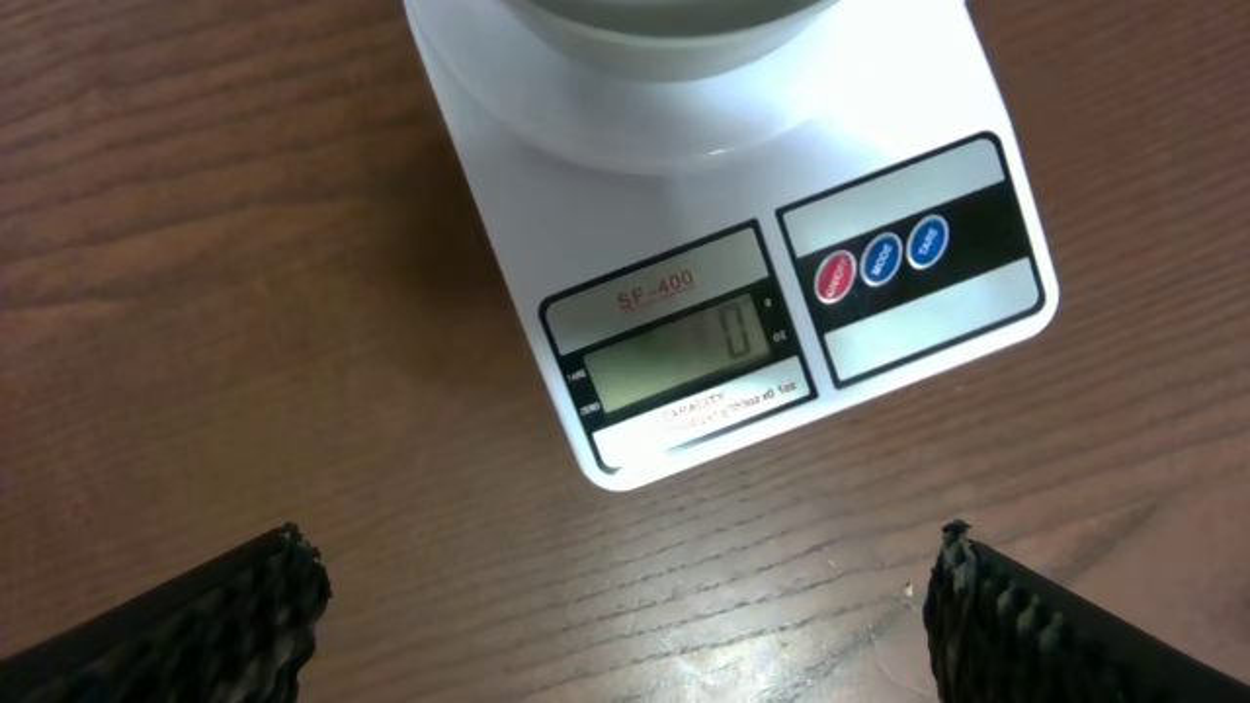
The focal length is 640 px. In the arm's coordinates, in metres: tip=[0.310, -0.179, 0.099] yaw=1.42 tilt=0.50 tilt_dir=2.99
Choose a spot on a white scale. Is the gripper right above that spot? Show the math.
White scale: at (762, 223)
Going straight down, the gripper lands at: (627, 481)
Gap right in the picture: about 0.038 m
Gap up in the picture: about 0.075 m
Picture right, in the arm's axes = (cos(yaw), sin(yaw)) = (cos(1.42), sin(1.42)) = (0.150, 0.989)
Picture up, in the arm's axes = (-sin(yaw), cos(yaw)) = (-0.989, 0.150)
Move = gap right * picture right + gap up * picture up = 0.038 * (0.150, 0.989) + 0.075 * (-0.989, 0.150) = (-0.068, 0.049) m
New position = tip + move = (0.310, -0.179) + (-0.068, 0.049) = (0.242, -0.130) m
Length of the move = sqrt((-0.068)^2 + 0.049^2) = 0.084 m
Lined up (within 0.02 m)? 0.084 >= 0.02, so no
